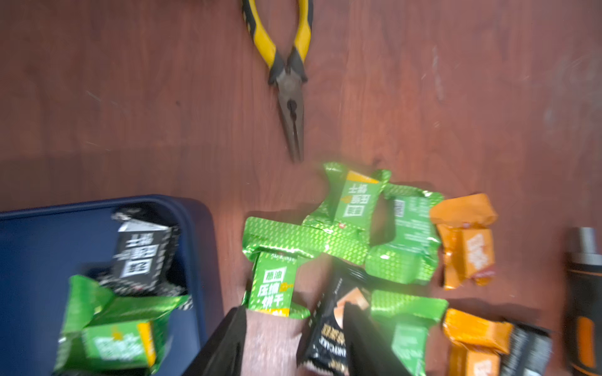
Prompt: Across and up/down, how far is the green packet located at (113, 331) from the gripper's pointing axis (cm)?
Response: Move the gripper 12.2cm to the left and 5.3cm down.

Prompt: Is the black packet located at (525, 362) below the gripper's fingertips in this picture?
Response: Yes.

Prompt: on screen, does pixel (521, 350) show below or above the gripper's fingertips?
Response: Pixel (521, 350) appears below the gripper's fingertips in the shot.

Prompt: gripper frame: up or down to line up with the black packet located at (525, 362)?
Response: In the end effector's frame, pointing straight at the black packet located at (525, 362) requires the gripper to move down.

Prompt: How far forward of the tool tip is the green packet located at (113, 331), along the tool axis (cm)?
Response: 2.3cm more.

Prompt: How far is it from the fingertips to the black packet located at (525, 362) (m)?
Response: roughly 0.264m

